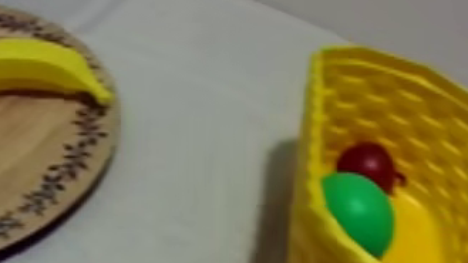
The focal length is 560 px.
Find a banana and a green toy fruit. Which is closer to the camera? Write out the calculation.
Banana: at (10, 64), depth ≈ 37.4 cm
Green toy fruit: at (354, 198), depth ≈ 32.8 cm
Comparison: 32.8 < 37.4
Closer: green toy fruit
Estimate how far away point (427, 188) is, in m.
0.417
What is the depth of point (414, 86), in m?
0.378
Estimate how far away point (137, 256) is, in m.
0.329
